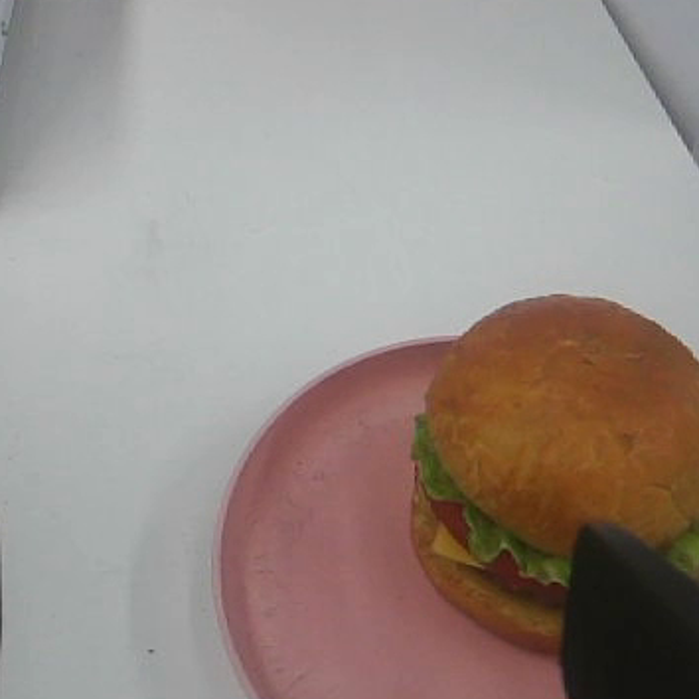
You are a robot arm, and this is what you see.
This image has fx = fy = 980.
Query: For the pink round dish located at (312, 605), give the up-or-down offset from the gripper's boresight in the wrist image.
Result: Down by 15.3 centimetres
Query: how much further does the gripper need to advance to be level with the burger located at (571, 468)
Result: About 16.9 centimetres
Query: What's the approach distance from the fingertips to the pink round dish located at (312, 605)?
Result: About 20.3 centimetres
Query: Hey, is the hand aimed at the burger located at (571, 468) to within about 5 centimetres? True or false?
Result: False
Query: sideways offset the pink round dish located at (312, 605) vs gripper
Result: Right by 1.2 centimetres
